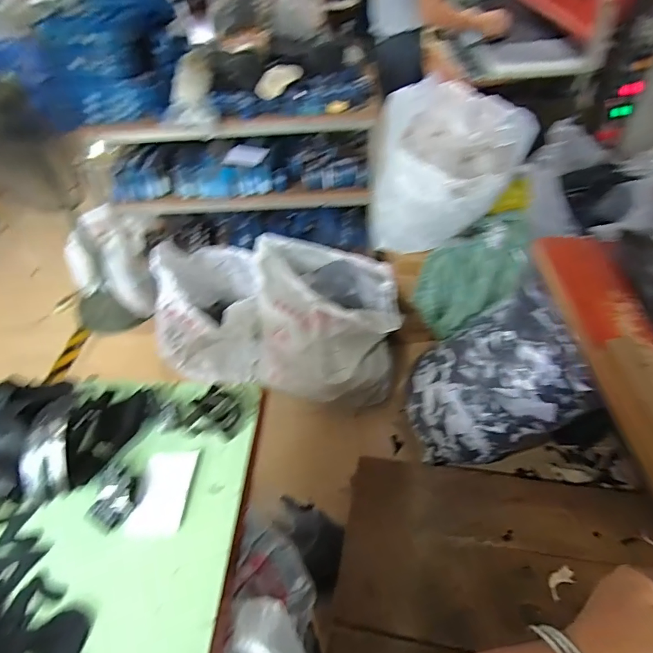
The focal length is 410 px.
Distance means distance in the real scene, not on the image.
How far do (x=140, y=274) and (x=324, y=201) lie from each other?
998 millimetres

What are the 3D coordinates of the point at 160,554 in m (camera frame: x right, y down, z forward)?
(-0.297, 0.407, 0.737)

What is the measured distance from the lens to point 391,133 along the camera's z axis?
4.336ft

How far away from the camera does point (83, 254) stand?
2.106m

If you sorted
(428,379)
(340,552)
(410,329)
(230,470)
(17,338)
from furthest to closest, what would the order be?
(17,338) > (410,329) > (428,379) > (340,552) > (230,470)

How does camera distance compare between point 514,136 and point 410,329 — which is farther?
point 410,329

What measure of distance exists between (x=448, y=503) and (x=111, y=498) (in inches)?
41.42

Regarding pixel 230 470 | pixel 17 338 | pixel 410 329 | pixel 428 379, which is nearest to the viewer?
pixel 230 470

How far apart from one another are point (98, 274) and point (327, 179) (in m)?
1.361

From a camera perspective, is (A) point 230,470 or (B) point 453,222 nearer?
(A) point 230,470

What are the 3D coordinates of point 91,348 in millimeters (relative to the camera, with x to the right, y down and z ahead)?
(-1161, 110, 2041)

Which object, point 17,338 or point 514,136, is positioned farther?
point 17,338

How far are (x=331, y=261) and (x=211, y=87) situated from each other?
2.499ft

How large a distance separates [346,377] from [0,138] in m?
1.567

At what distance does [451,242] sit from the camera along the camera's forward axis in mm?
1481

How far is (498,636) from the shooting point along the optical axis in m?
1.156

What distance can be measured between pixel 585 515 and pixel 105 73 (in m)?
2.132

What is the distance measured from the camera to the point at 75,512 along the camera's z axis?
2.577 ft

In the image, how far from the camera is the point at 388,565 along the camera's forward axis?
1272 millimetres

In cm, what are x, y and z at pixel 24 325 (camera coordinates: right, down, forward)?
(-172.1, -0.5, 235.5)

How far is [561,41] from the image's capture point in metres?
1.553

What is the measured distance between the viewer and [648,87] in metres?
1.087

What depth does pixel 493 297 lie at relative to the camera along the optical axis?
1543 mm
